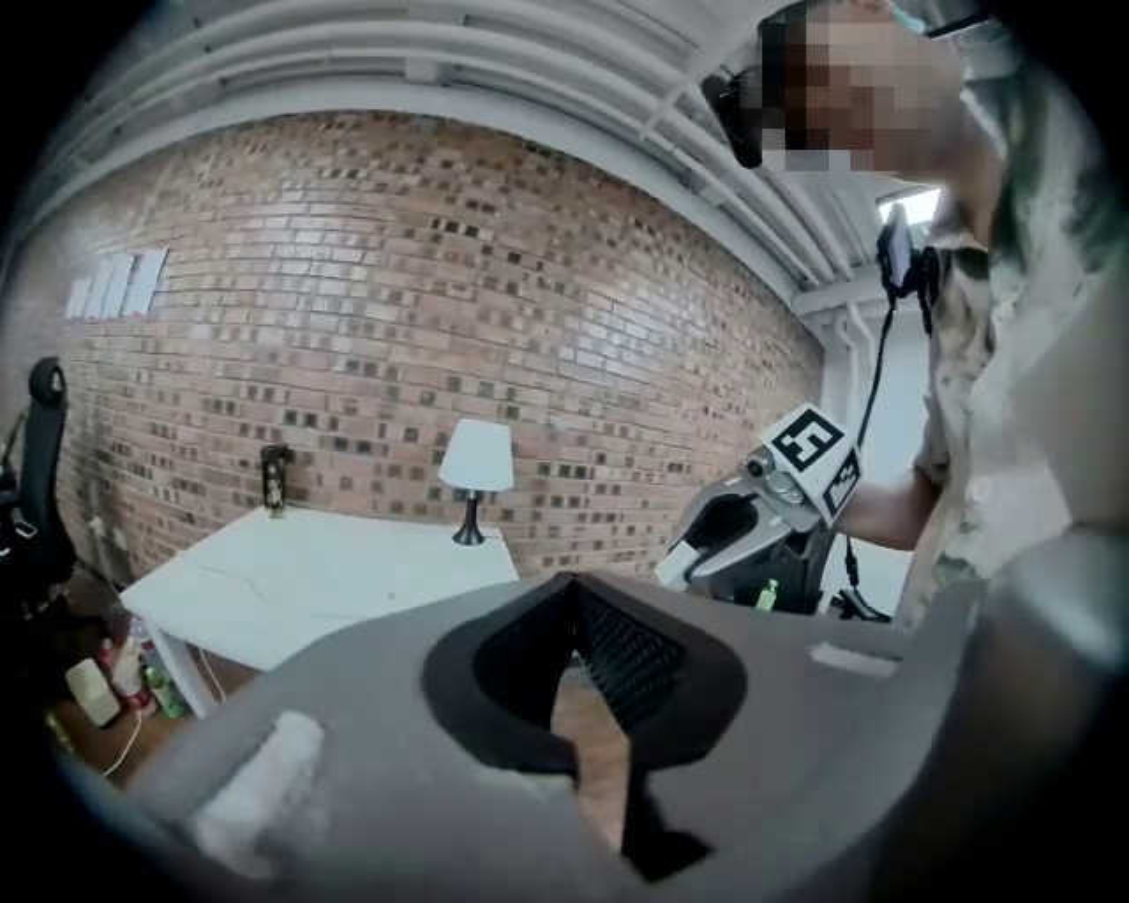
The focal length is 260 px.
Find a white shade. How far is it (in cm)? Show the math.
Position in the image: (480, 459)
Edge pixels: (476, 420), (476, 489)
Size in pixels = 489 - 420 = 69 px
True size ~ 17.7 cm
Distance = focal length * true size / size in pixels = 260 * 17.7 / 69 = 66.7 cm
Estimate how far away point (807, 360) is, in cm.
152.3
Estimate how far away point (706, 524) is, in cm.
24.3
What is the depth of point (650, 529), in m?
1.109
